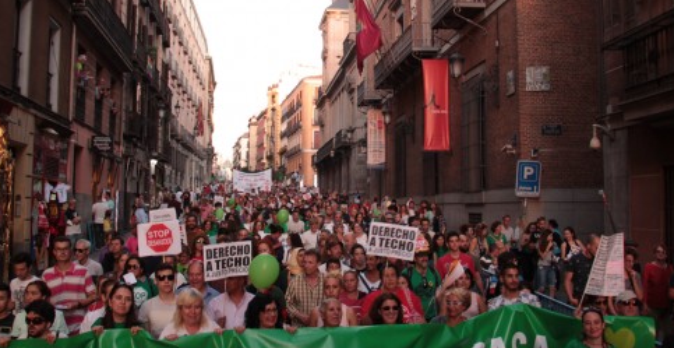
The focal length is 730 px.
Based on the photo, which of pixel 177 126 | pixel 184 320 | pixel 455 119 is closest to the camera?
pixel 184 320

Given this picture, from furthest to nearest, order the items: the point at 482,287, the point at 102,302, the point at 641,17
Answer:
the point at 641,17, the point at 482,287, the point at 102,302

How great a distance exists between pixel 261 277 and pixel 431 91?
702 inches

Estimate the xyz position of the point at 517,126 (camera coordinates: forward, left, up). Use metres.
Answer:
(19.35, -4.73, 1.25)

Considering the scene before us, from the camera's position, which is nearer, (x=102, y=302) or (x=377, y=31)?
(x=102, y=302)

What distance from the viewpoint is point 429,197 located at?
28353 millimetres

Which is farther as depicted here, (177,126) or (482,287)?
(177,126)

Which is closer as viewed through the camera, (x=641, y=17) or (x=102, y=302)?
(x=102, y=302)

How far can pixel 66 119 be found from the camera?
64.6 feet

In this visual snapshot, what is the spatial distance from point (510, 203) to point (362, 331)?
14621mm

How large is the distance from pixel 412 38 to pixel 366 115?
16.7 meters

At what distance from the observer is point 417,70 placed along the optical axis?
29830mm

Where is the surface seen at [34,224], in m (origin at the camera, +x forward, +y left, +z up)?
(16.56, 6.87, -1.14)

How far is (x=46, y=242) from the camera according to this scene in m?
16.7

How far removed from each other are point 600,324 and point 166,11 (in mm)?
42826

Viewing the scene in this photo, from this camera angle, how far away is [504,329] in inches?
249

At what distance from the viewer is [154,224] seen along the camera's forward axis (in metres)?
9.89

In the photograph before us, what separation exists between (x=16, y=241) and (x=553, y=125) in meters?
13.2

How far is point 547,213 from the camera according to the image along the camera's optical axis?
1875 cm

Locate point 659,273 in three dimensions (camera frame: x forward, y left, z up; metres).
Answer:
(9.89, -4.31, -1.32)

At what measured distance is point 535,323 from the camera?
252 inches

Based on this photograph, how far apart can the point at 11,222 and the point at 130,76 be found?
54.4 ft

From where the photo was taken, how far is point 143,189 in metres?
36.8
